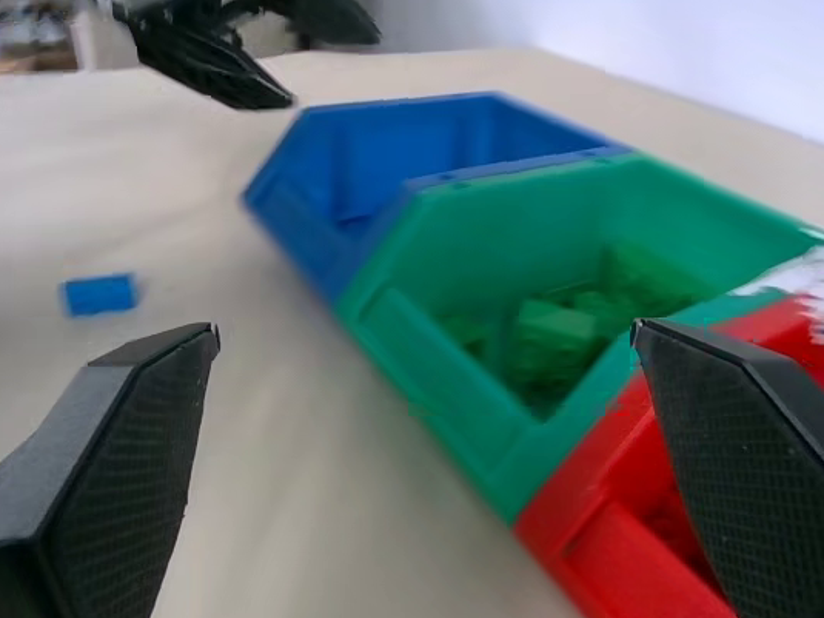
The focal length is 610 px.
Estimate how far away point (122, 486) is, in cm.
6.7
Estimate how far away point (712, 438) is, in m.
0.079
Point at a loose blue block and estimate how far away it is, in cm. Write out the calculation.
Pixel: (100, 293)
Edges: (62, 300), (139, 290)
Size in the image = √((139 - 62)² + (300 - 290)²) = 78 px
Physical size ≈ 3.5 cm
Distance = focal length × physical size / size in the image = 610 × 3.5 / 78 = 27.4 cm
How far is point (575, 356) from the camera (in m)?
0.255
